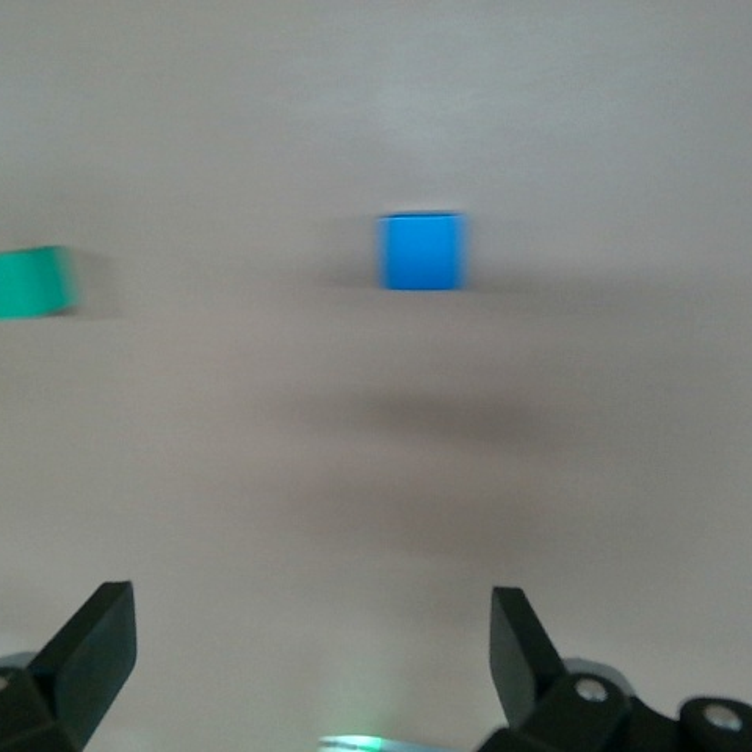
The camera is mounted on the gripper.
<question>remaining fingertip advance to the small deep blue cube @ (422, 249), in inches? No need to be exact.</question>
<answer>about 10 inches</answer>
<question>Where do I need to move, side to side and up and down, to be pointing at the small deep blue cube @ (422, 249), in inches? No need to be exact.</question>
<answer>right: 2 inches; up: 5 inches</answer>
